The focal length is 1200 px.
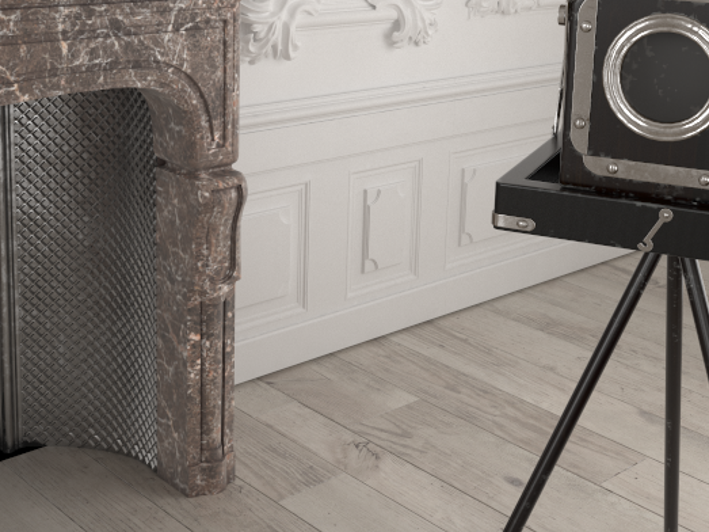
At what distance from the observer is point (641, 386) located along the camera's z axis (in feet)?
11.8

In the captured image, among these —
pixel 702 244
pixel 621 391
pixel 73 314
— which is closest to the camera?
pixel 702 244

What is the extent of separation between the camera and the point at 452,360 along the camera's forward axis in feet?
12.3

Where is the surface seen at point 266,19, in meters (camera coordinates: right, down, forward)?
(-0.24, -0.66, 3.21)

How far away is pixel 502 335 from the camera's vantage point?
394cm

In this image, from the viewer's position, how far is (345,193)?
3638 millimetres

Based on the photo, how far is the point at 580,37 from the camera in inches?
69.4

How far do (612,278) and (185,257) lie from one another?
2.15 meters

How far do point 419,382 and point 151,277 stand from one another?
1002 millimetres

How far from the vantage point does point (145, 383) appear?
304cm

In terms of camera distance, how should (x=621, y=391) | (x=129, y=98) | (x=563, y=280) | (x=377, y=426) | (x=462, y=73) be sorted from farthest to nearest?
(x=563, y=280) > (x=462, y=73) > (x=621, y=391) > (x=377, y=426) > (x=129, y=98)

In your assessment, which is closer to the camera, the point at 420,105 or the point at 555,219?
the point at 555,219

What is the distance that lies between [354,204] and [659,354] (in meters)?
1.08

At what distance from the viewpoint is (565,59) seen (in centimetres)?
180

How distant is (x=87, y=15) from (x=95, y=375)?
1.05 metres

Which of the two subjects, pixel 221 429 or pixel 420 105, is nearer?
pixel 221 429

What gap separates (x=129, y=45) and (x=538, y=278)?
7.40 ft

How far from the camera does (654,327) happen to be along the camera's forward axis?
13.2 ft

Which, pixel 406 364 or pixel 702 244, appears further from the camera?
pixel 406 364

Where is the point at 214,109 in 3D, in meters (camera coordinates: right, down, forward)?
(-0.31, -0.35, 2.68)

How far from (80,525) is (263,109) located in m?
1.17

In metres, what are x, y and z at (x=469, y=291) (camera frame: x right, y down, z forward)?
(0.39, 0.08, 4.13)

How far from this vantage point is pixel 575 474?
3.10 metres
